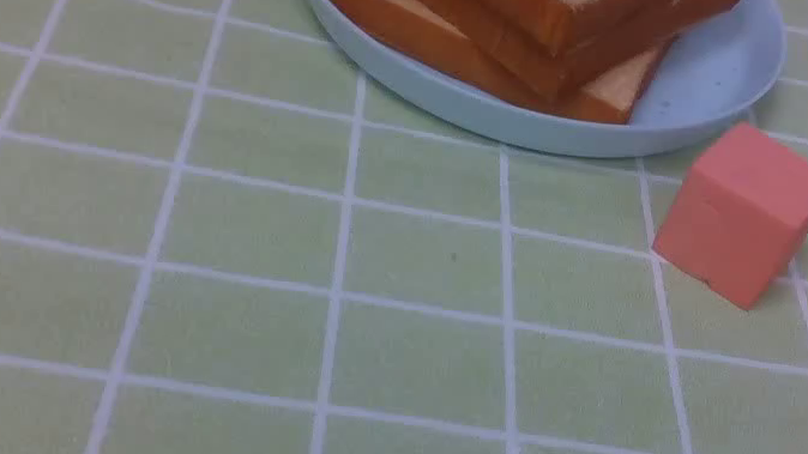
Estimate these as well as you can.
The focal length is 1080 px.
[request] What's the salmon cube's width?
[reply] 4.0 cm
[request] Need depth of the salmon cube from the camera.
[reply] 32.1 cm
